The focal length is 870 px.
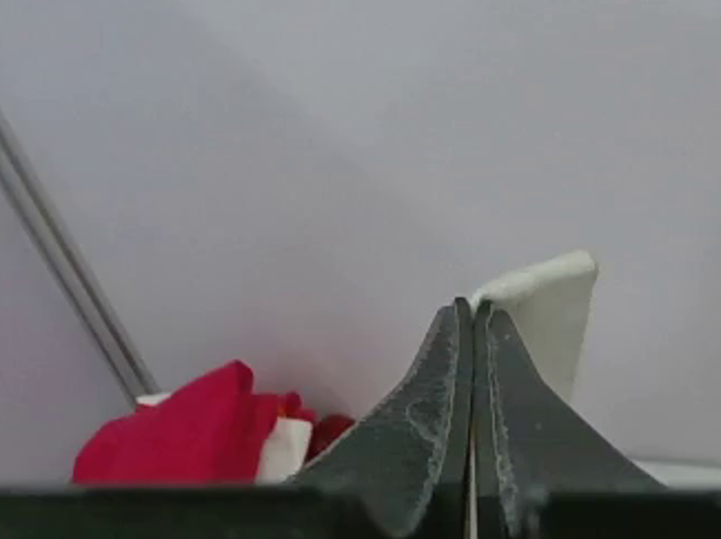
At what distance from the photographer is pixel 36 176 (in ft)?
3.33

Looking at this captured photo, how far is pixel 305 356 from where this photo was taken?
0.98 m

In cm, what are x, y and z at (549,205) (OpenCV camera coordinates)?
(15.7, -5.3, 70.4)

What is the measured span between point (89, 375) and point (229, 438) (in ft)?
1.15

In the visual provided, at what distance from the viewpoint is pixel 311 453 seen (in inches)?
37.92

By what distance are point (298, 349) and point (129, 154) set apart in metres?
0.27

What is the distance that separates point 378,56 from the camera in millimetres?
699

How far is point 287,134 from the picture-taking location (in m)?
0.80

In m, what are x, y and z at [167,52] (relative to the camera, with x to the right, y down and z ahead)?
(-0.173, -0.199, 0.809)

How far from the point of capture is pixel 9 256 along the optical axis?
1026mm

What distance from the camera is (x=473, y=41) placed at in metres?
0.65

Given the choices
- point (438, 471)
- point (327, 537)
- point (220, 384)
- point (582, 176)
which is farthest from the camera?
point (220, 384)

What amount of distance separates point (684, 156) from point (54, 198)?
2.324 ft

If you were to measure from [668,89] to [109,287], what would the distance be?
2.364 feet

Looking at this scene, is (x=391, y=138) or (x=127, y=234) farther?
(x=127, y=234)

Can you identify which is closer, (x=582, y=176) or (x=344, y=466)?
(x=344, y=466)

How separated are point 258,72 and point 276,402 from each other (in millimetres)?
338

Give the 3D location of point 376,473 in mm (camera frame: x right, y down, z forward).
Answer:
(2, 19, 83)

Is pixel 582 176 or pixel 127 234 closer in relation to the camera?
pixel 582 176

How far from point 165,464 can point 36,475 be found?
1.017 ft

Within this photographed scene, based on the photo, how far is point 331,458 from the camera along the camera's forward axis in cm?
8.9

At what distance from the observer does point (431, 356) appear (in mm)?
121

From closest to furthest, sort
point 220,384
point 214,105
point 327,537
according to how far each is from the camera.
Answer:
1. point 327,537
2. point 214,105
3. point 220,384
